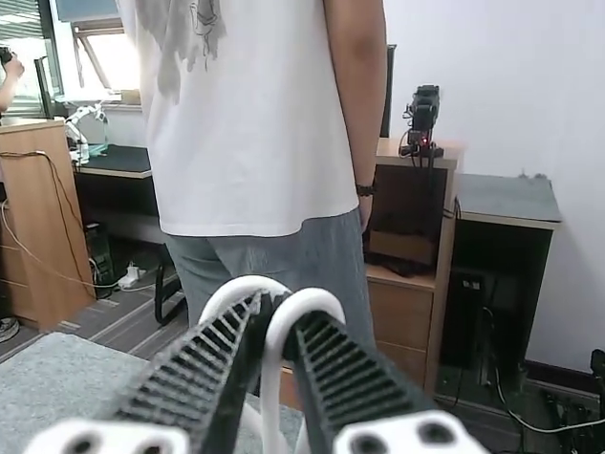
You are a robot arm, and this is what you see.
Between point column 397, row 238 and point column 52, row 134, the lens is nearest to point column 397, row 238.
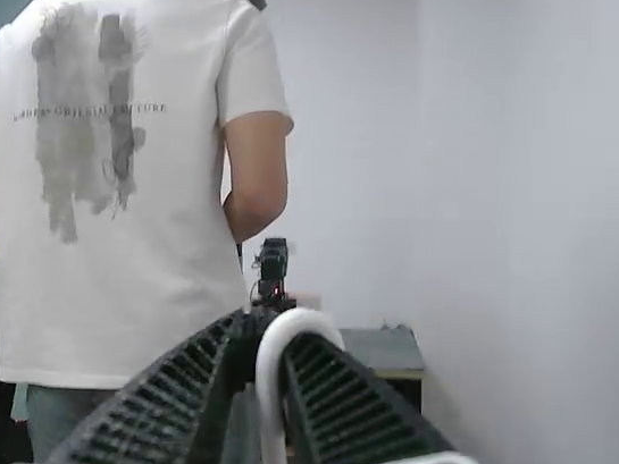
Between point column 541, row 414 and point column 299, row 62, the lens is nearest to point column 541, row 414.
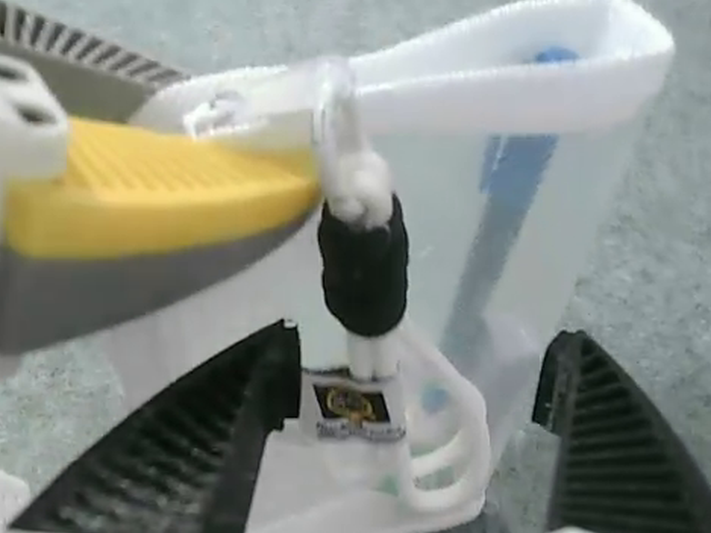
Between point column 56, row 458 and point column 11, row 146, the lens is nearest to point column 11, row 146.
